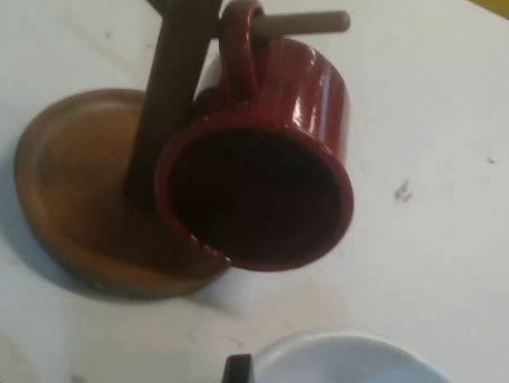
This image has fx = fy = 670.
Q1. The red mug at pixel (252, 188) length?
[A] 2.4 inches
[B] 4.7 inches
[C] 1.2 inches
[D] 0.6 inches
A1. B

Q2. What's the depth to the red mug at pixel (252, 188)?
[A] 15.4 inches
[B] 7.8 inches
A2. A

Q3. What would you say the width of the red mug at pixel (252, 188) is?
[A] 1.8 inches
[B] 1.0 inches
[C] 3.2 inches
A3. C

